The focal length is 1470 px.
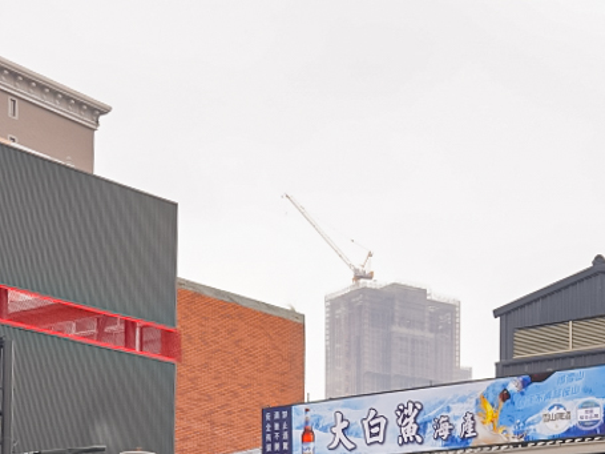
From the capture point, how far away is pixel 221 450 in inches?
2476

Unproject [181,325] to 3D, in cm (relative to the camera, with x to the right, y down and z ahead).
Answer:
(-504, 413, 6201)

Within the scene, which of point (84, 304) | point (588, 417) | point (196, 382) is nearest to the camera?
point (588, 417)

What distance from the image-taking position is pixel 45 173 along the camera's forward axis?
46.4 metres

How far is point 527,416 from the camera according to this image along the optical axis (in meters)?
30.7

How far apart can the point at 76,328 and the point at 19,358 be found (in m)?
2.69

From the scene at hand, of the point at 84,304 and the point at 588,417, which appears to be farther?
the point at 84,304

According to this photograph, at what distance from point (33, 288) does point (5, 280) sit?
984 mm

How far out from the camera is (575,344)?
1474 inches

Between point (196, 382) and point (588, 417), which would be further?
point (196, 382)

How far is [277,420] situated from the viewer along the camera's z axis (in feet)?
115

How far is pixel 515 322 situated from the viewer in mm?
38988

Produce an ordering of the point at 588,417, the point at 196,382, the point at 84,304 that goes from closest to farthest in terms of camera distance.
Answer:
the point at 588,417, the point at 84,304, the point at 196,382

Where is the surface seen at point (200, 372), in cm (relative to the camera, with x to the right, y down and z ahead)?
(-434, 616, 6281)

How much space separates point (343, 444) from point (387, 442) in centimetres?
124

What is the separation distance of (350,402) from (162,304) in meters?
16.8

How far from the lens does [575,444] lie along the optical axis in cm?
2983

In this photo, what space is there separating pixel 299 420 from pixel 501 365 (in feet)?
20.8

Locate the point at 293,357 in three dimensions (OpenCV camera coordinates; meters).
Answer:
(-0.44, 6.14, 69.36)

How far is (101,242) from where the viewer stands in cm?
4745

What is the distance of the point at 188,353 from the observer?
6233cm

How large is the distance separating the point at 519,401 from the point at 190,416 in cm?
3188
